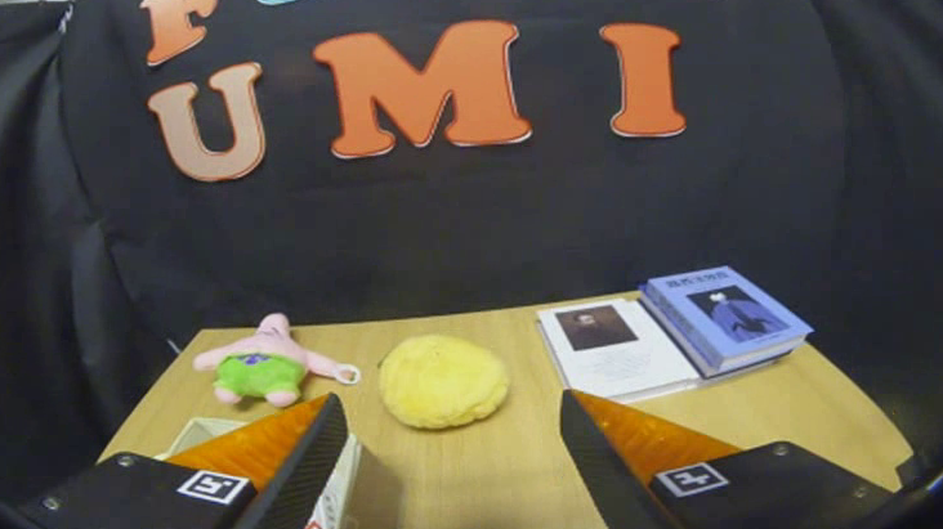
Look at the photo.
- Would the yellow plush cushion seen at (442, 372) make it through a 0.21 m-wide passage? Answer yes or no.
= yes
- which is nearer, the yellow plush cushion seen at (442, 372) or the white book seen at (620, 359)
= yellow plush cushion
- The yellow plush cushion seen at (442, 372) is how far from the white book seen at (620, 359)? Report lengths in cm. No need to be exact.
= 28
